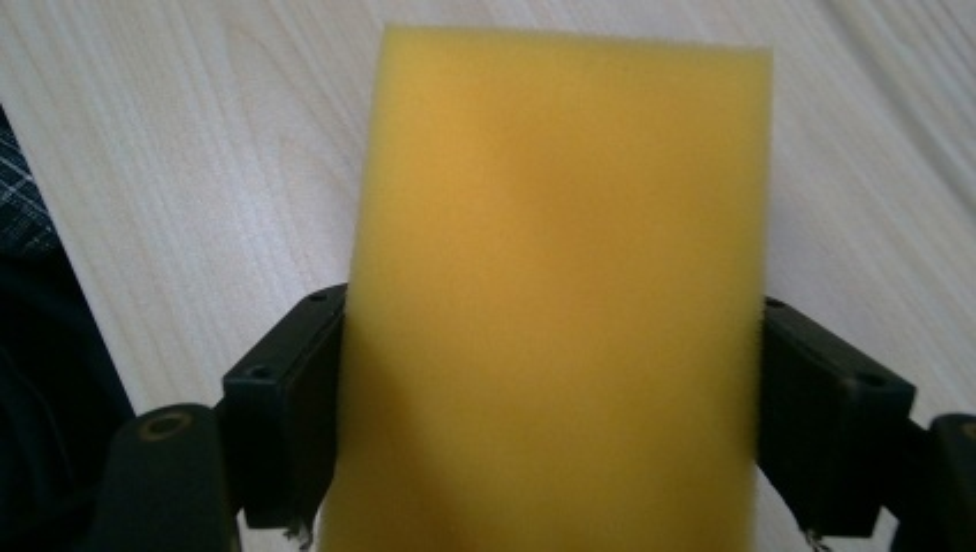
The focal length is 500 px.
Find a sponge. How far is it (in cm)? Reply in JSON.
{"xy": [553, 300], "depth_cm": 8.0}
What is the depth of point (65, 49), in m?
0.148
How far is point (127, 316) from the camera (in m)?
0.137
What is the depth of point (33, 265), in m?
0.197
